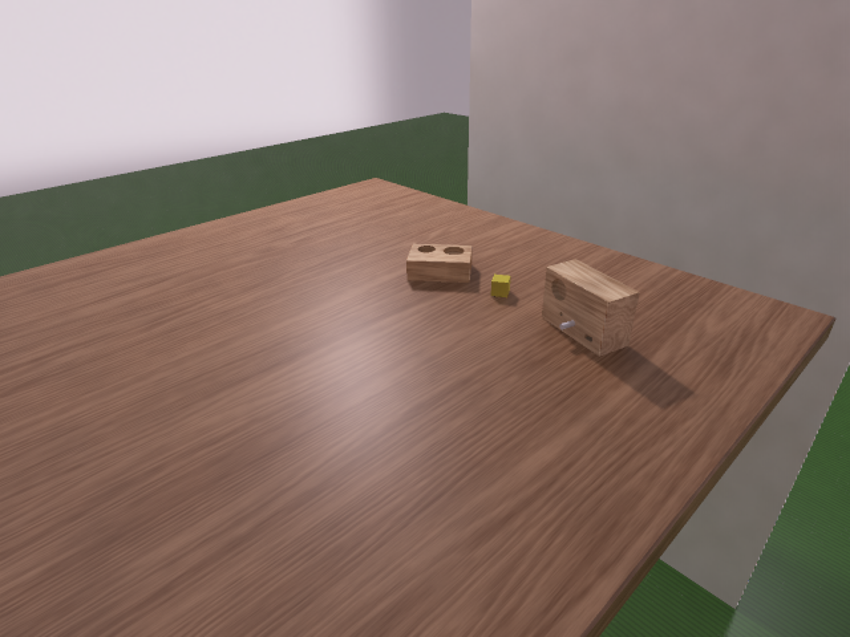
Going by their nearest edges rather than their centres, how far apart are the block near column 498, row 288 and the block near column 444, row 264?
approximately 0.033m
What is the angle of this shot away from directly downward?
approximately 60 deg
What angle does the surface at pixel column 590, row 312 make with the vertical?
approximately 0 deg
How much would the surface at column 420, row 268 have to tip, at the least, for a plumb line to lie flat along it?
approximately 1 deg
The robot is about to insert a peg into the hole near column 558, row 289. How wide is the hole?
approximately 0.023m
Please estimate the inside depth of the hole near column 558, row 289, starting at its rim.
approximately 0.008m
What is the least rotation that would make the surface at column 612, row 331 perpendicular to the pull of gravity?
approximately 90 deg
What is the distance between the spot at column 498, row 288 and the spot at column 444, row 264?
approximately 0.077m
